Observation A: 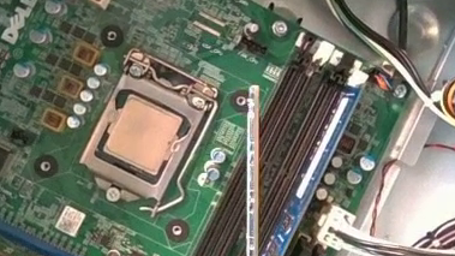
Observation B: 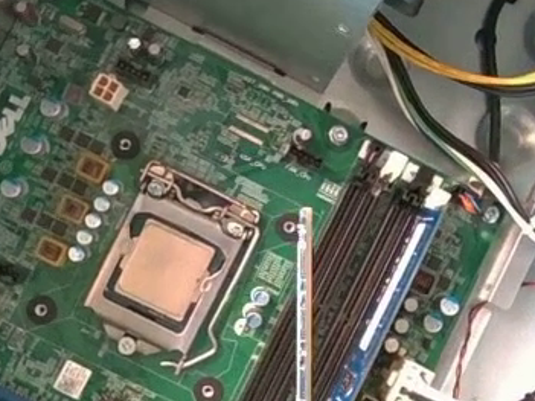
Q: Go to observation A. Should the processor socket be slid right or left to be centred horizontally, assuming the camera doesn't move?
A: right
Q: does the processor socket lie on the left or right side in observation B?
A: left
